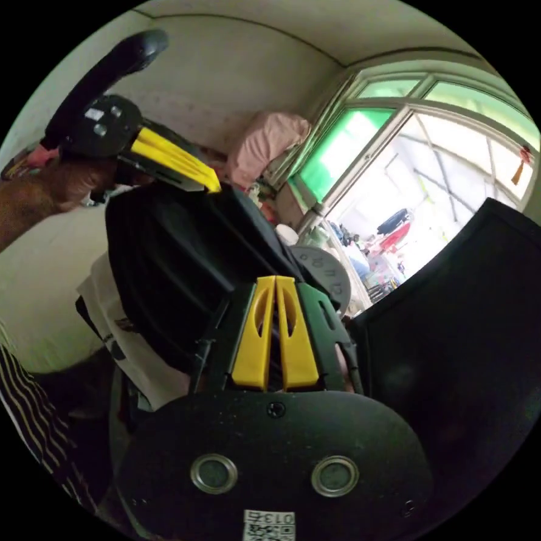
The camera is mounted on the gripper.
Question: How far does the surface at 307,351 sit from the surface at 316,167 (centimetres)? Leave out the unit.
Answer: 204.4

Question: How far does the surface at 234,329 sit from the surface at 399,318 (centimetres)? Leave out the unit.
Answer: 43.4

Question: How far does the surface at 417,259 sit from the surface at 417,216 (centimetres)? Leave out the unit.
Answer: 94.1

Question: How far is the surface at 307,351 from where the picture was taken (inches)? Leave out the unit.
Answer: 2.7

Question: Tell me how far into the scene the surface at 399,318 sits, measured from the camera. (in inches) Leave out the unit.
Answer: 13.3

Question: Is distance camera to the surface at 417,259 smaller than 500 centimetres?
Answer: yes

